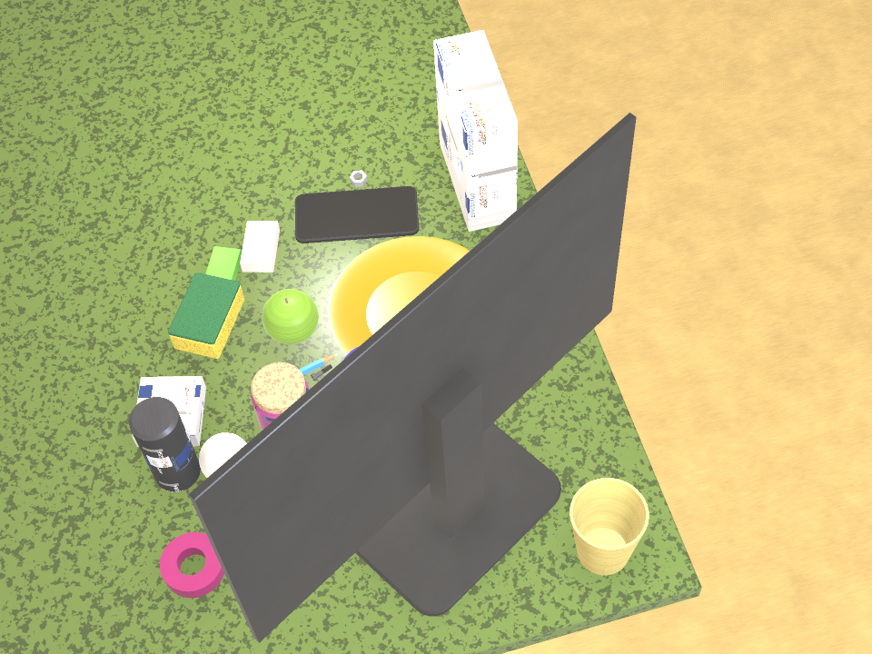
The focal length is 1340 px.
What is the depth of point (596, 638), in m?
2.212
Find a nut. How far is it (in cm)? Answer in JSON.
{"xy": [357, 175], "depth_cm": 175.7}
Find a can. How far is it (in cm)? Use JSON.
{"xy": [164, 443], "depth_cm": 142.6}
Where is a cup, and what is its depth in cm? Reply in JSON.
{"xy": [608, 523], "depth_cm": 146.7}
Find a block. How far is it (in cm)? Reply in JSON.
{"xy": [260, 246], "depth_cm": 168.0}
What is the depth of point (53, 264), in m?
1.704
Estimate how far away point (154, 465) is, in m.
1.467
